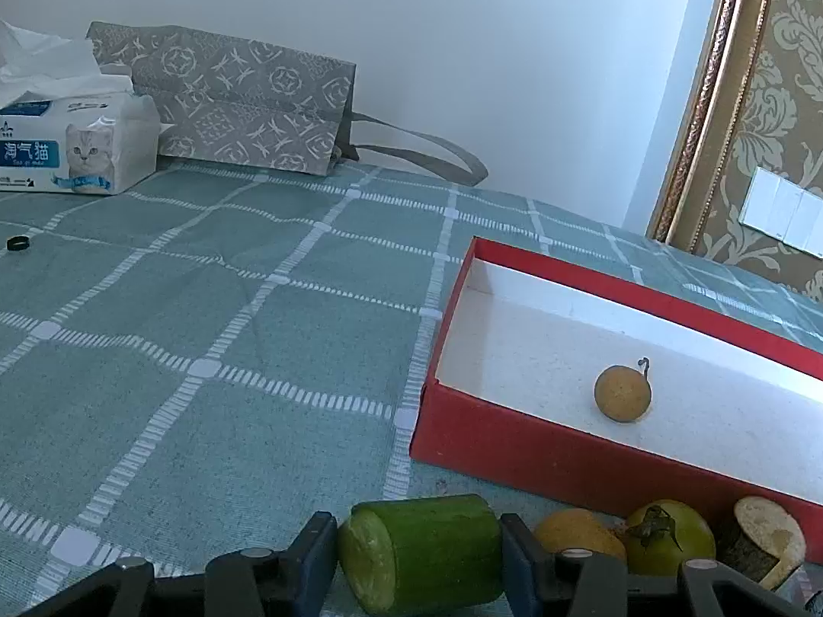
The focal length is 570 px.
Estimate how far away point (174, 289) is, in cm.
28.6
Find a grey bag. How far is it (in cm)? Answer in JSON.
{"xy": [238, 99], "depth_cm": 47.9}
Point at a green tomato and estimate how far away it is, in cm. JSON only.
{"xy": [667, 536], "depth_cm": 16.3}
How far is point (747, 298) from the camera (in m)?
0.544
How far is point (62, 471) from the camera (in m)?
0.165
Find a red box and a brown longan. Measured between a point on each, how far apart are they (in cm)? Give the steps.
Red box: pixel (574, 472), depth: about 19.8 cm
Brown longan: pixel (622, 393), depth: about 25.1 cm
Gap in the image plane: about 4.7 cm
Depth gap = 25.1 - 19.8 = 5.3 cm
Total distance = sqrt(gap in the image plane^2 + depth gap^2) = sqrt(4.7^2 + 5.3^2) = 7.1 cm
